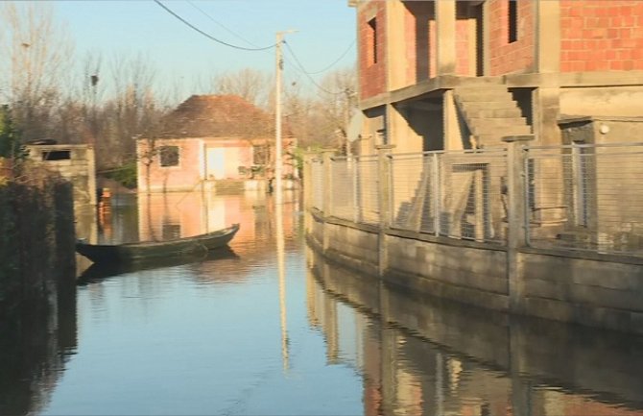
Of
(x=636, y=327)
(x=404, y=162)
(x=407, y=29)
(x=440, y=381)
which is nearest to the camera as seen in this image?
(x=440, y=381)

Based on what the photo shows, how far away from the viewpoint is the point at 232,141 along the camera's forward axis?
65.7 meters

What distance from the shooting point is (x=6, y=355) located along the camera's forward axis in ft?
34.7

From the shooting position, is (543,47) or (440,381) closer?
(440,381)

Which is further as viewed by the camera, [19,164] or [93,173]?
[93,173]

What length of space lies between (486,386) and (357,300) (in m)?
6.29

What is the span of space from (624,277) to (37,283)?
29.7 feet

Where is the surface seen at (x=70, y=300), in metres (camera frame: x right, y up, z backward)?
(-4.33, -1.59, -15.32)

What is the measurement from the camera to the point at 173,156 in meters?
64.8

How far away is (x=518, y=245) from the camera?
12516mm

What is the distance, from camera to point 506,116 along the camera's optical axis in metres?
18.8

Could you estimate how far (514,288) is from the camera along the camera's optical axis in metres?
12.4

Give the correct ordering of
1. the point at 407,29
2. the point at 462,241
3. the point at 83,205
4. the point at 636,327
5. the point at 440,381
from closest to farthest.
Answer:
the point at 440,381 → the point at 636,327 → the point at 462,241 → the point at 407,29 → the point at 83,205

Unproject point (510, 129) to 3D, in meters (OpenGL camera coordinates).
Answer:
(3.91, 1.63, -18.41)

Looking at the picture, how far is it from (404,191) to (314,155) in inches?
513

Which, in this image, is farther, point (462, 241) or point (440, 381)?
point (462, 241)

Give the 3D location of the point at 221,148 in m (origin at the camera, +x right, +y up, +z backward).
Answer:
(-7.42, 4.40, -65.69)

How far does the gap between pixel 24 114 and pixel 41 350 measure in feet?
87.1

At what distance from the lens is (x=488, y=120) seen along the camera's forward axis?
1864 cm

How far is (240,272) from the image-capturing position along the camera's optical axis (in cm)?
1898

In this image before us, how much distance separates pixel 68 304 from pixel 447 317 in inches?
252

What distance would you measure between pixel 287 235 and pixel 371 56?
6.14m

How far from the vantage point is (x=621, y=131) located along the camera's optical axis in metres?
16.7
